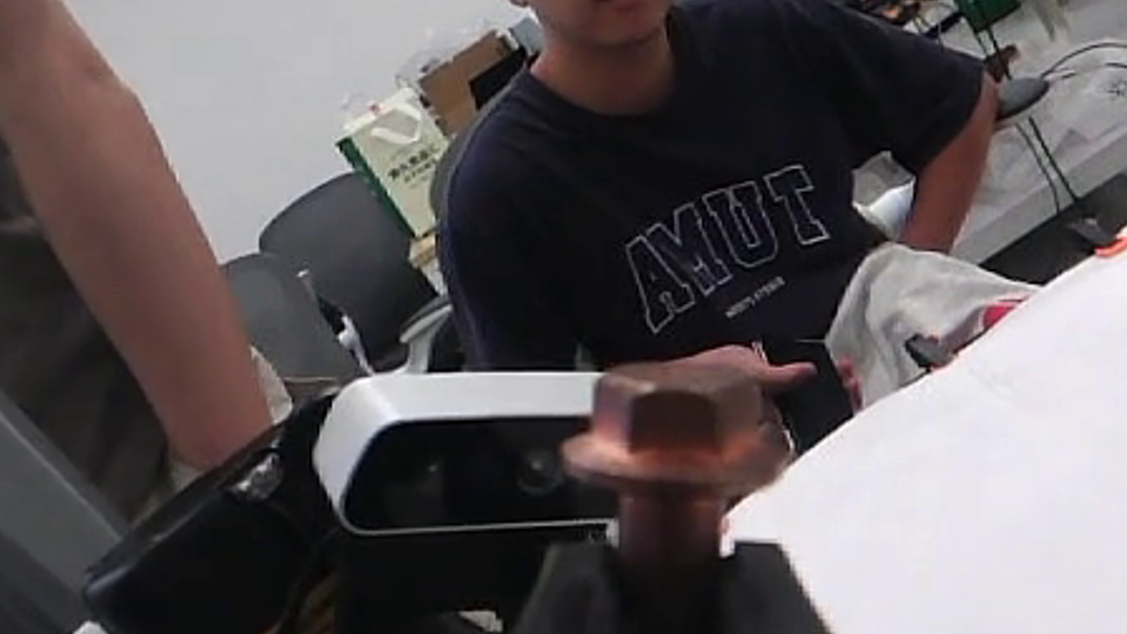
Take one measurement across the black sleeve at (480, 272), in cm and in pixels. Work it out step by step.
Actual size ≈ 10.1 cm
Edge pixels: (445, 286), (544, 249)
Apparent size = √((544 − 445)² + (286 − 249)²) = 106 px
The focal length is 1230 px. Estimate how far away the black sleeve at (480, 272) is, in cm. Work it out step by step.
Depth = focal length × actual size ÷ apparent size = 1230 × 10.1 ÷ 106 = 117.2 cm
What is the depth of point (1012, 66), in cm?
266.6
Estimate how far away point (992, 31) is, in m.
2.990
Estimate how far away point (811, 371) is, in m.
1.063
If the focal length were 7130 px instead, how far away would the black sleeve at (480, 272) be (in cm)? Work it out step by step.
Depth = focal length × actual size ÷ apparent size = 7130 × 10.1 ÷ 106 = 679.4 cm
